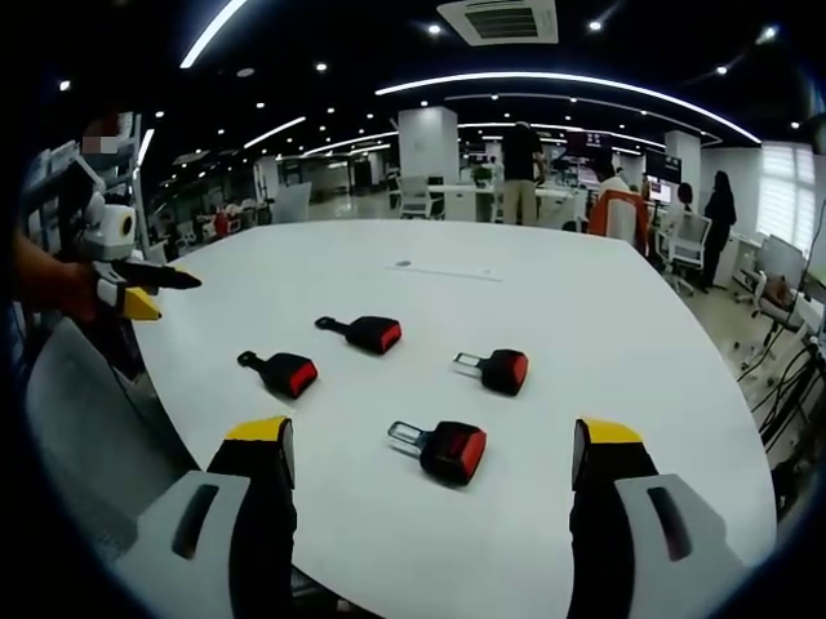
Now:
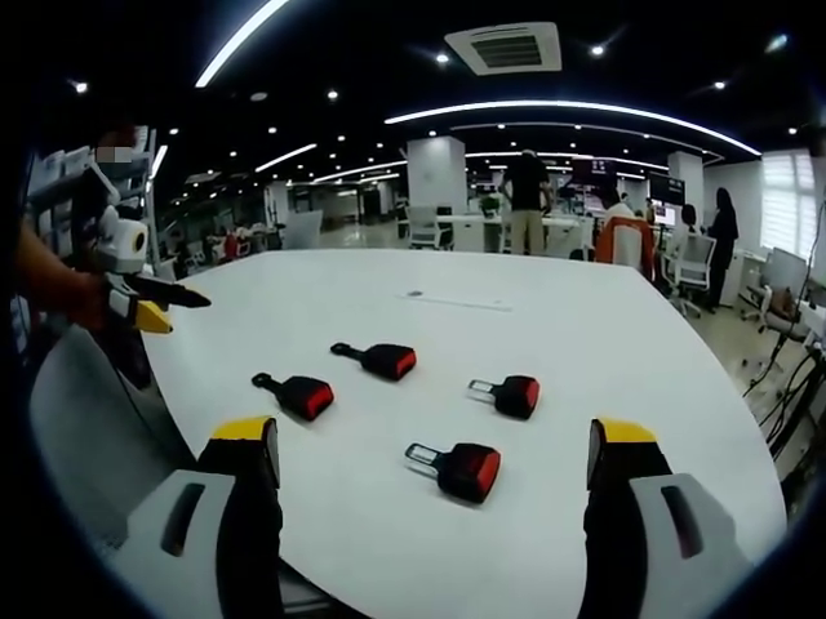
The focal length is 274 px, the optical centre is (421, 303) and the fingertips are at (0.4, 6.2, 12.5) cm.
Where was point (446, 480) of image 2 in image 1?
[429, 461]
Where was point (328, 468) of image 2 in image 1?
[311, 448]
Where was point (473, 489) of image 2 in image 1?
[456, 470]
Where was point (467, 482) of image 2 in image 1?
[451, 464]
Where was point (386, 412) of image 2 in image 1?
[369, 387]
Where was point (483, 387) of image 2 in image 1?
[469, 361]
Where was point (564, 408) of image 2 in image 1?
[553, 384]
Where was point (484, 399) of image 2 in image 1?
[470, 373]
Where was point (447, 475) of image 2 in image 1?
[430, 455]
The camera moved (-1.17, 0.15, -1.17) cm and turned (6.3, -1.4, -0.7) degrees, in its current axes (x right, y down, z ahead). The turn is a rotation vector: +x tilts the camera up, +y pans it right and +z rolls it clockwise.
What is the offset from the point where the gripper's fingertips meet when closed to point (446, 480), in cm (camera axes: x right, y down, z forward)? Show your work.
In image 1: (429, 461)
Lens distortion: too large to triangulate
Depth by eye ≈ 19.4 cm
Right of the camera ≈ 2.1 cm
Down from the camera ≈ 14.9 cm
Offset = (right, down, depth) - fingertips = (2.1, 14.9, 19.4) - (0.4, 6.2, 12.5) = (1.7, 8.7, 6.9) cm
Between the fingers? no
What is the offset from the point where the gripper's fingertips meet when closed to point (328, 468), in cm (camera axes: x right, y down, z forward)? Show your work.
In image 1: (311, 448)
Lens distortion: too large to triangulate
Depth by eye ≈ 22.6 cm
Right of the camera ≈ -9.3 cm
Down from the camera ≈ 16.5 cm
Offset = (right, down, depth) - fingertips = (-9.3, 16.5, 22.6) - (0.4, 6.2, 12.5) = (-9.7, 10.3, 10.1) cm
Between the fingers? no
